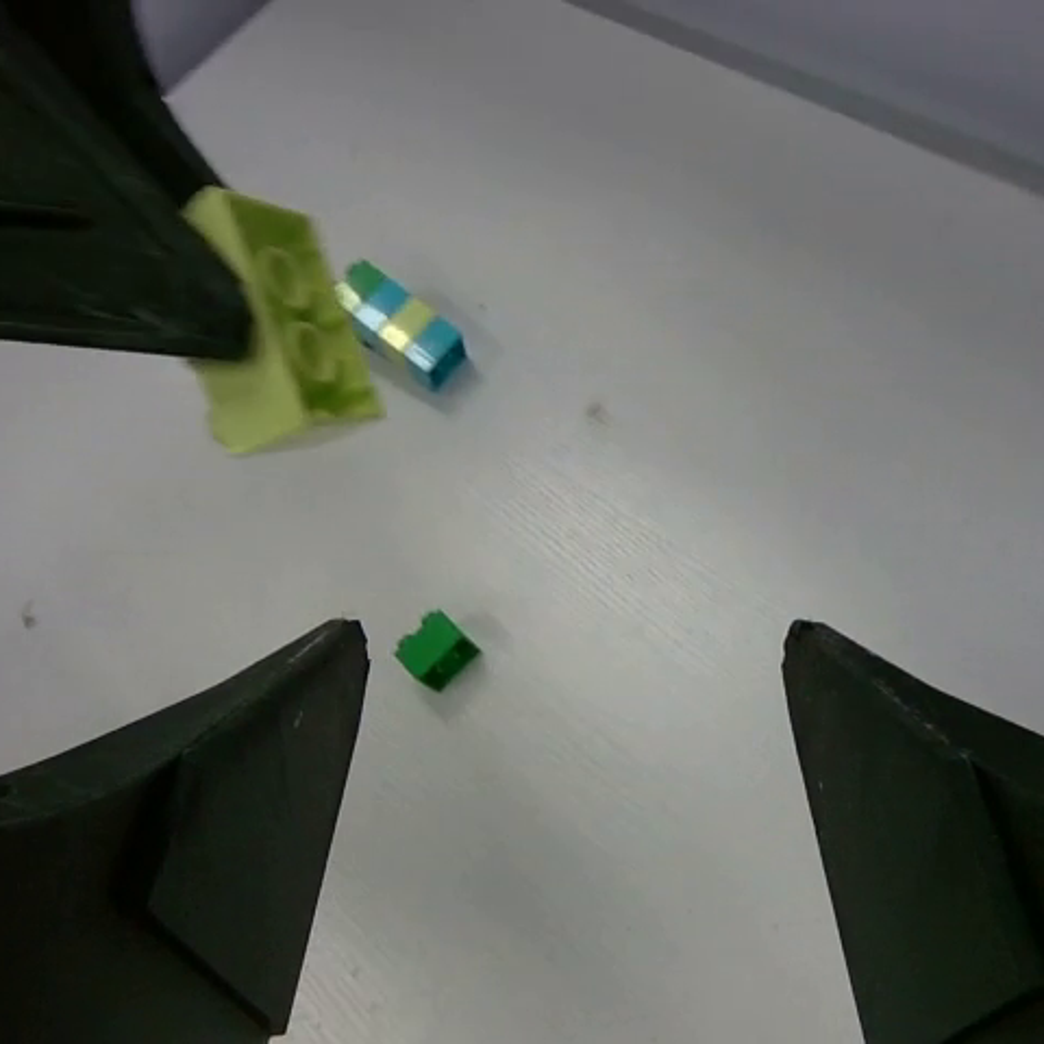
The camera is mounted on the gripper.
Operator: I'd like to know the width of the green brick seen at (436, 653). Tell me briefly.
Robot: Somewhere near 0.031 m.
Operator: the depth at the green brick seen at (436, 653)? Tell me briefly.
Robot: The green brick seen at (436, 653) sits about 0.411 m away.
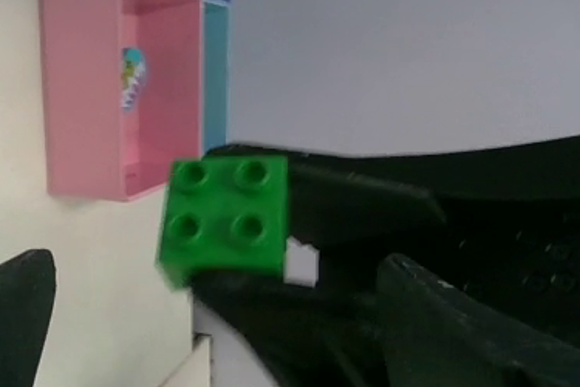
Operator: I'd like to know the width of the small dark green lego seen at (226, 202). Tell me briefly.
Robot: Somewhere near 0.031 m.
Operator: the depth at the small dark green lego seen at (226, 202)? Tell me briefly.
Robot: The small dark green lego seen at (226, 202) sits about 0.154 m away.
